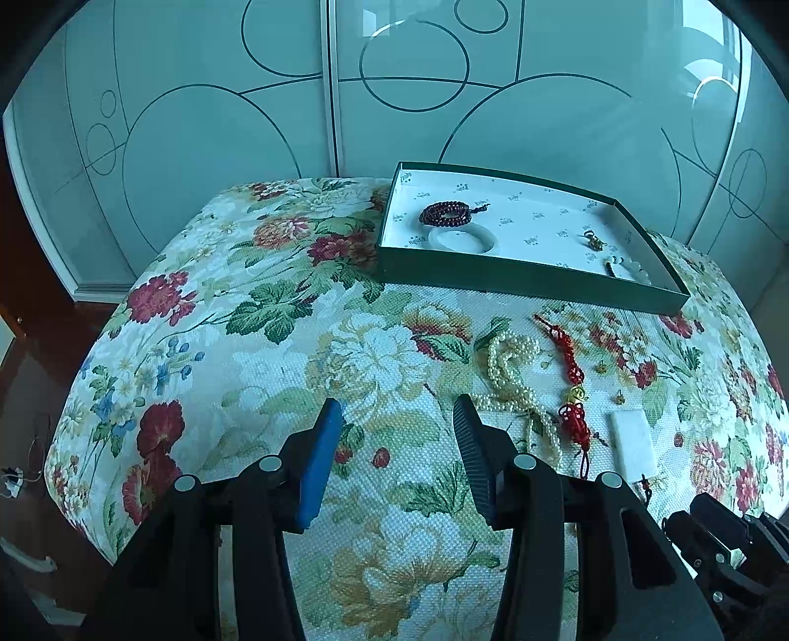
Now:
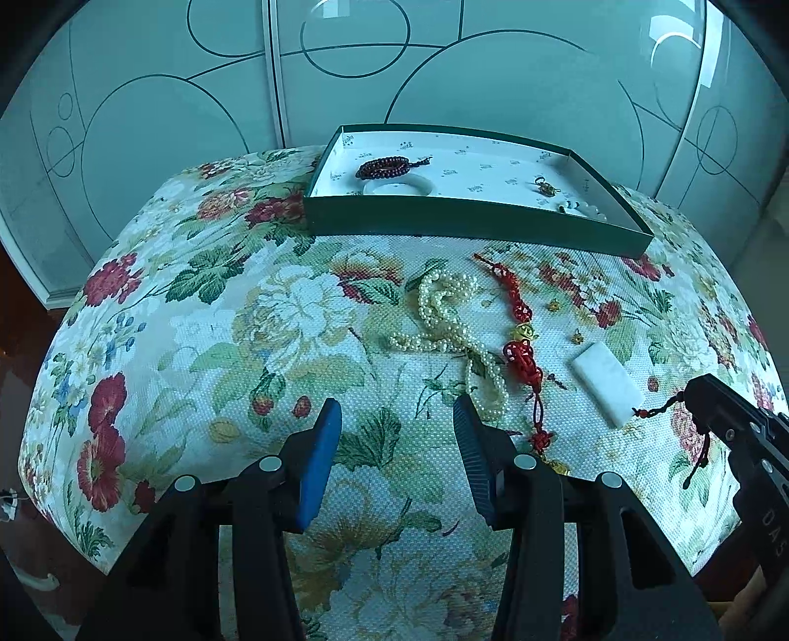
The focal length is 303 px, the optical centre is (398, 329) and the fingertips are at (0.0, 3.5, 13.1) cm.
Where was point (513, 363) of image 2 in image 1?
[566, 423]
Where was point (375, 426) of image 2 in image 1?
[449, 478]
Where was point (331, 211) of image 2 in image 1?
[403, 263]
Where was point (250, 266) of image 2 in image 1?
[319, 308]
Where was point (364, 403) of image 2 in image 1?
[439, 457]
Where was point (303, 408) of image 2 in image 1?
[382, 459]
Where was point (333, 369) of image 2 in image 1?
[410, 423]
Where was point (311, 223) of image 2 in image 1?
[381, 270]
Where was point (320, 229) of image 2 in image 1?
[390, 277]
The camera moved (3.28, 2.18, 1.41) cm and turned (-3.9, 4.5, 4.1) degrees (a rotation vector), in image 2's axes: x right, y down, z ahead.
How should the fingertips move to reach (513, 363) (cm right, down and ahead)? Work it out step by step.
Match in image 1: (566, 423)
Lens distortion: too large to triangulate
Depth by eye: about 15.7 cm
Right of the camera: about 6.3 cm
Down from the camera: about 1.8 cm
From the fingertips = (right, down, depth) - fingertips = (6.3, 1.8, 15.7) - (0.0, 3.5, 13.1) = (6.3, -1.7, 2.6) cm
Between the fingers? no
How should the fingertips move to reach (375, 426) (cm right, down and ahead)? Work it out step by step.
Match in image 1: (449, 478)
Lens distortion: too large to triangulate
Depth by eye: about 14.4 cm
Right of the camera: about -1.1 cm
Down from the camera: about 4.8 cm
From the fingertips = (right, down, depth) - fingertips = (-1.1, 4.8, 14.4) - (0.0, 3.5, 13.1) = (-1.1, 1.3, 1.3) cm
Between the fingers? maybe
